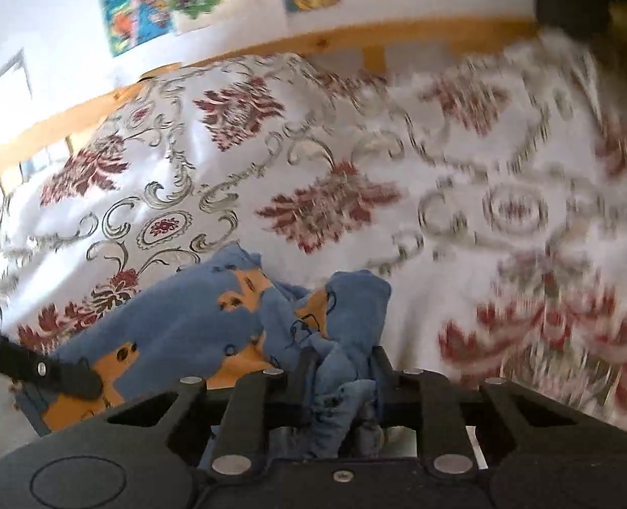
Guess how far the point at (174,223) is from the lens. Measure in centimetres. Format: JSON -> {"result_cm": 44.9}
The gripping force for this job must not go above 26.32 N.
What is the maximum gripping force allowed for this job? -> 26.32 N
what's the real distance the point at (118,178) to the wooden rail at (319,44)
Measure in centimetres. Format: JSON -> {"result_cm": 52.5}
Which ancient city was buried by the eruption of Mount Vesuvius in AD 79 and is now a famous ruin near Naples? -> Pompeii was buried by that eruption.
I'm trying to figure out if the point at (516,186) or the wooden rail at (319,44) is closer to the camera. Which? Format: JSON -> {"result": "point at (516,186)"}
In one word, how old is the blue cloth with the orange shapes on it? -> Unknown
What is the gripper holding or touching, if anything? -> It appears to be holding a bunched-up blue cloth with orange shapes.
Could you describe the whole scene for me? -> A crumpled blue cloth with orange shapes is at the black gripper in the foreground. Behind it is a pale fabric with red floral motifs and curling scrolls, spread over what looks like a piece of furniture. Along the top there is a wooden rail and a light wall with colourful pictures.
